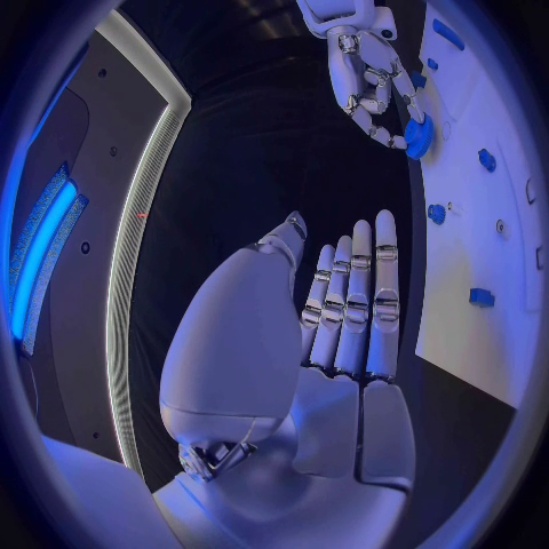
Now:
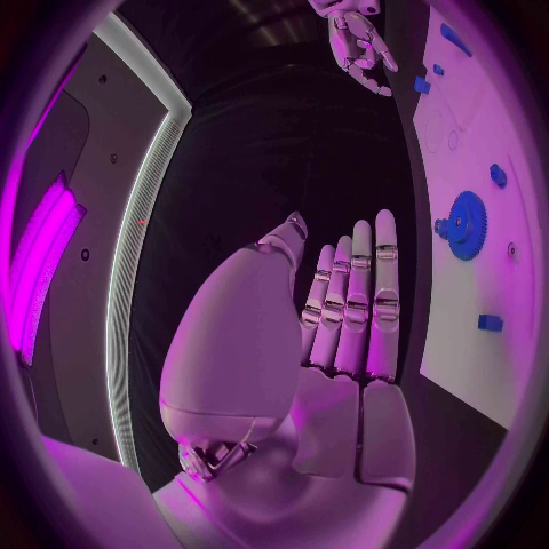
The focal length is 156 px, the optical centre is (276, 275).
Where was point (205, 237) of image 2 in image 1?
[205, 228]
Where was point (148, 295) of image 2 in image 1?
[148, 287]
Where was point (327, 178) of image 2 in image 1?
[327, 172]
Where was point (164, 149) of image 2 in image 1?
[163, 141]
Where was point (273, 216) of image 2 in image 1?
[273, 208]
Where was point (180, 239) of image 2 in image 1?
[180, 231]
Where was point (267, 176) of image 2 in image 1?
[267, 169]
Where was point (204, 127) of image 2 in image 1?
[204, 120]
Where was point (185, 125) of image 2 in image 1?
[185, 117]
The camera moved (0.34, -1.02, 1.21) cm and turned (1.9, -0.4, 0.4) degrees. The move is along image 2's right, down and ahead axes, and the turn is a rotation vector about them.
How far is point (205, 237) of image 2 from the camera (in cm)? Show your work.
Match in image 1: (205, 228)
Lens distortion: too large to triangulate
Estimated depth ≈ 75.2 cm
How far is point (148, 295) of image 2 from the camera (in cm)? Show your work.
Match in image 1: (148, 287)
Lens distortion: too large to triangulate
Estimated depth ≈ 84.6 cm
